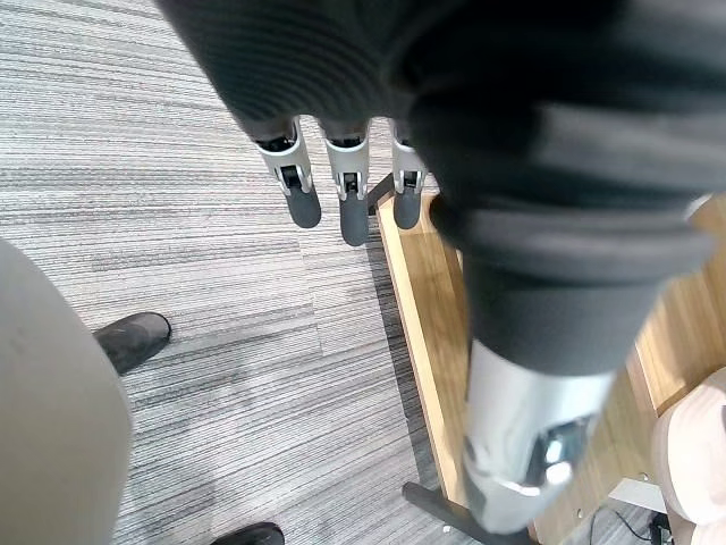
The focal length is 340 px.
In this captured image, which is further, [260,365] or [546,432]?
[260,365]

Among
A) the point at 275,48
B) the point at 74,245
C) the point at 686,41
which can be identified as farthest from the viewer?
the point at 74,245

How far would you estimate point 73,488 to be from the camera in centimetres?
13.6

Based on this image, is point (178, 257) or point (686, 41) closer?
point (686, 41)

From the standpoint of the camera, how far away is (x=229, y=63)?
0.065 metres

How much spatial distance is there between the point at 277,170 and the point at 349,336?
0.533 m

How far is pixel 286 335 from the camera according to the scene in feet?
1.935

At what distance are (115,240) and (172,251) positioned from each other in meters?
0.075

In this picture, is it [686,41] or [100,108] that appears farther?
[100,108]

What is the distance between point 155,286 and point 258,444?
11.43 inches

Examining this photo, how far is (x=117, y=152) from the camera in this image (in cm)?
52.4

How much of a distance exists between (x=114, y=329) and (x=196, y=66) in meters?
0.472

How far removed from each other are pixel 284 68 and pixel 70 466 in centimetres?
17.2

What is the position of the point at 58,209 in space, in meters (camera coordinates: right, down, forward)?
(-0.441, -0.102, 0.476)

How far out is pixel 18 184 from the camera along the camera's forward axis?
18.03 inches

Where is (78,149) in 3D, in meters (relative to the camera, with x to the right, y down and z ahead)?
(-0.434, -0.196, 0.501)

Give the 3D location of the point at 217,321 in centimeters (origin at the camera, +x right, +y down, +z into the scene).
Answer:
(-24.9, 6.3, 54.5)

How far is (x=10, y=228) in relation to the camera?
1.460 feet

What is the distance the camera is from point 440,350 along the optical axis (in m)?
0.581

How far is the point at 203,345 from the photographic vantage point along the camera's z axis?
1.737 ft

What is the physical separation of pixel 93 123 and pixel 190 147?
13.1 cm

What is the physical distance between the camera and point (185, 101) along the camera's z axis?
58.4 cm

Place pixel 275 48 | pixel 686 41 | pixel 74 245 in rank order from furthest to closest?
1. pixel 74 245
2. pixel 275 48
3. pixel 686 41
